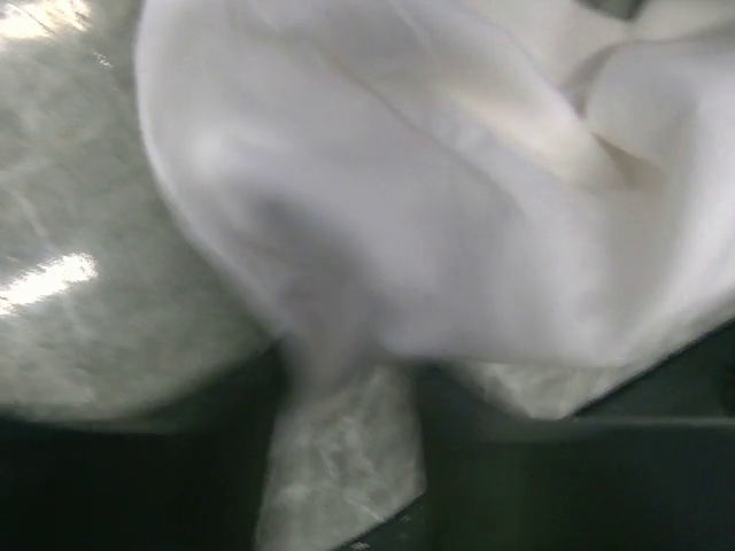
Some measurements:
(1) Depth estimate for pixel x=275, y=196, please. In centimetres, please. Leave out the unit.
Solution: 12.2
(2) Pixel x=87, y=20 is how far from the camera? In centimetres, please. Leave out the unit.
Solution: 10.2
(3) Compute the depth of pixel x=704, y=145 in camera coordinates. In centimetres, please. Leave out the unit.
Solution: 13.8
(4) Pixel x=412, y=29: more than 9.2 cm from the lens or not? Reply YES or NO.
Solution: YES.
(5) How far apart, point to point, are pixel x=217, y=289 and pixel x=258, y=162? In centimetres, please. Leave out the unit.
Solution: 4.4
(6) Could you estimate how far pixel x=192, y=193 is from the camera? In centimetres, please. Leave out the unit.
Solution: 11.9
